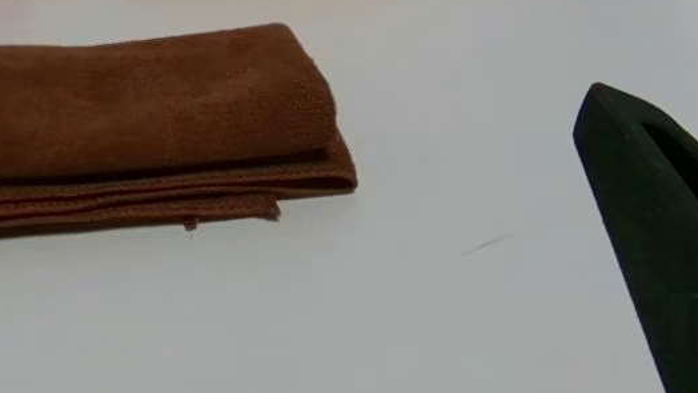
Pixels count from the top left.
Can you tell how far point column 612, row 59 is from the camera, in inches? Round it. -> About 17 in.
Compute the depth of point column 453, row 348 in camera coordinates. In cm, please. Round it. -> Looks like 27 cm.
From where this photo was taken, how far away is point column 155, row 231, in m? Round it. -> I'd say 0.31 m.
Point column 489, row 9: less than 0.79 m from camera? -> Yes.
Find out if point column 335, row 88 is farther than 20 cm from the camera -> Yes.
